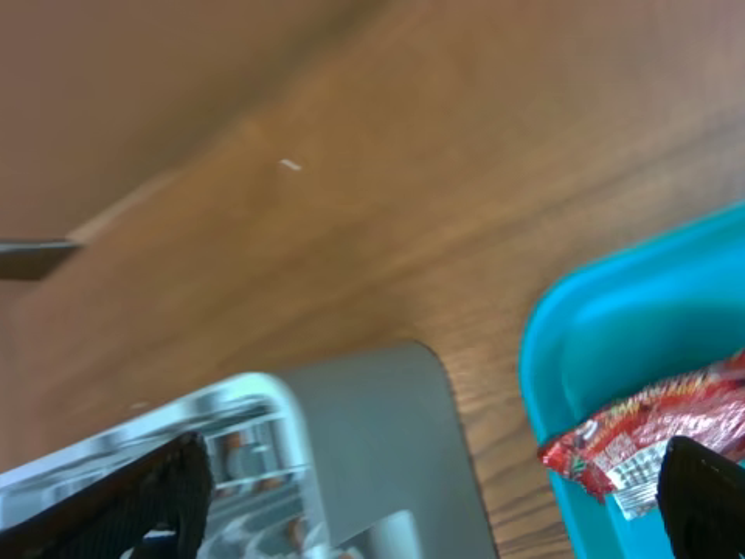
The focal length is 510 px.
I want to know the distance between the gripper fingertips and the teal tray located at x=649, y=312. 159 mm.
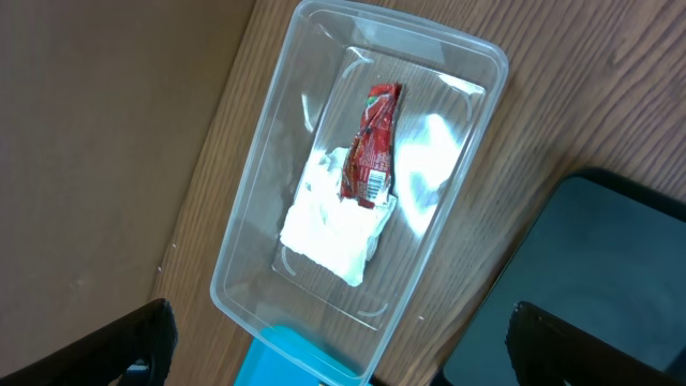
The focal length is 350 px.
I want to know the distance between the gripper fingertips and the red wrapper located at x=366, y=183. 267 mm.
